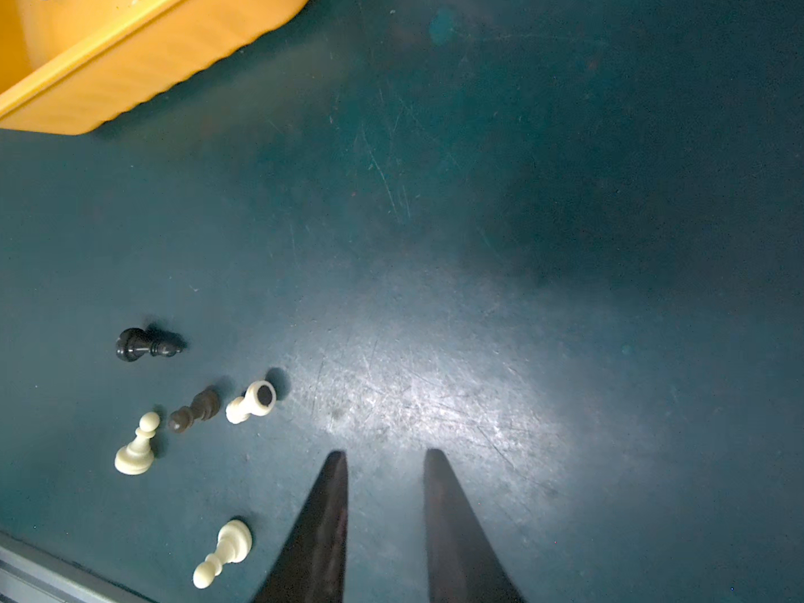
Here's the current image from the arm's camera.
If the goal is clearance from the black pawn seen at (x=144, y=344), is the correct sideways move for the gripper right or left?
Answer: right
Ignoring left and right, is the cream pawn seen at (x=136, y=446) up or down from the black pawn seen at (x=144, y=344) in the picture?
Answer: down
In image coordinates, is the end effector's position right of the cream pawn seen at (x=136, y=446)? (Y/N)
Answer: Y
Will the fingertips stop short of the cream pawn seen at (x=136, y=446) if the gripper is pushed forward 0.06 meters? (Y/N)
Answer: Y
